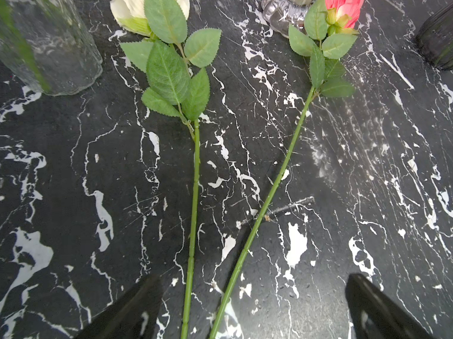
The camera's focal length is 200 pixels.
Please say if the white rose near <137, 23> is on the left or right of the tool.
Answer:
Left
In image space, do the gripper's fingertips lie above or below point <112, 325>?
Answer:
Above
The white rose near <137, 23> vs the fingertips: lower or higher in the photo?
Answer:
Higher
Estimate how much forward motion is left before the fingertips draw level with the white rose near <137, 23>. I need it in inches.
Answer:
Roughly 8.1 in
